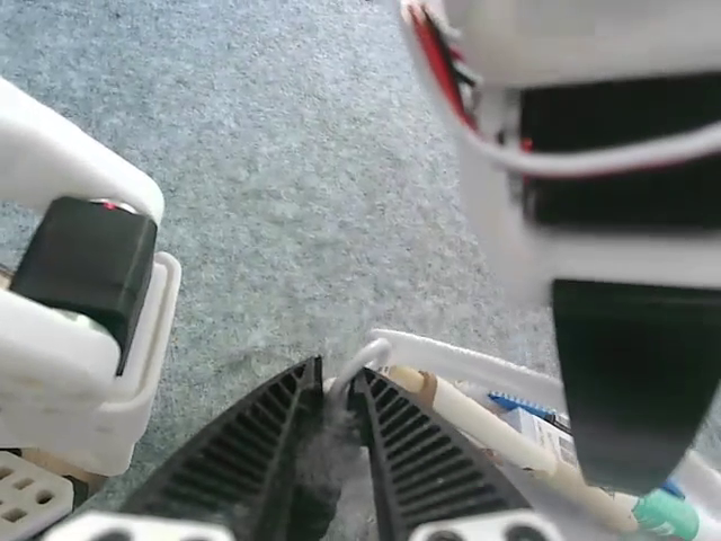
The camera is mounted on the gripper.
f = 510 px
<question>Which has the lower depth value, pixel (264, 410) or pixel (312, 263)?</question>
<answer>pixel (264, 410)</answer>
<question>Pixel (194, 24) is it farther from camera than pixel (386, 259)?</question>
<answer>Yes.</answer>
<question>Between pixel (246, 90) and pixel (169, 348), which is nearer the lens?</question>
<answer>pixel (169, 348)</answer>
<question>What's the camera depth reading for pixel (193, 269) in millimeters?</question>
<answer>273</answer>
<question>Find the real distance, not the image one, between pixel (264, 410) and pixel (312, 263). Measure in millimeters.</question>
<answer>206</answer>
